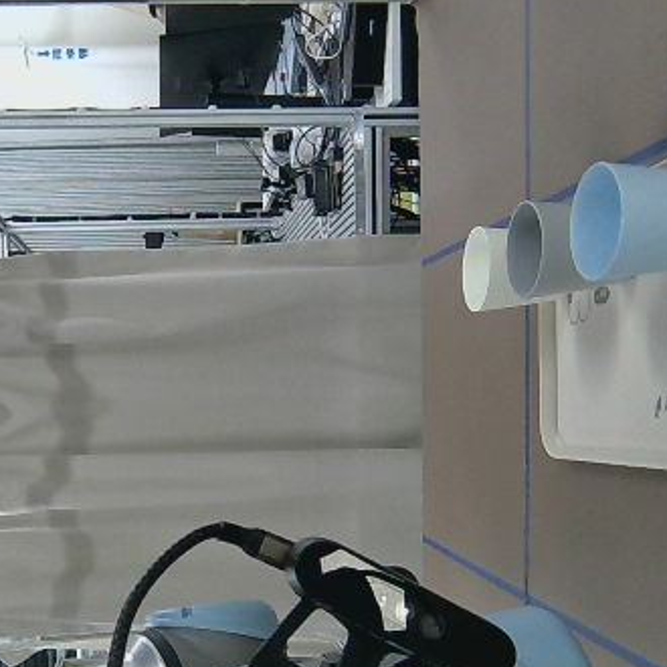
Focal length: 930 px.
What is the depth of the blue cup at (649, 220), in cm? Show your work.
Actual size: about 6.4 cm
Endpoints: (649, 168), (649, 271)
Size in pixels = 271 - 168 = 103 px
Depth = focal length * actual size / size in pixels = 930 * 6.4 / 103 = 57.8 cm
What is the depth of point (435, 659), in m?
0.358
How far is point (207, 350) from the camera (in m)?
1.927
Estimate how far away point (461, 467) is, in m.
1.176
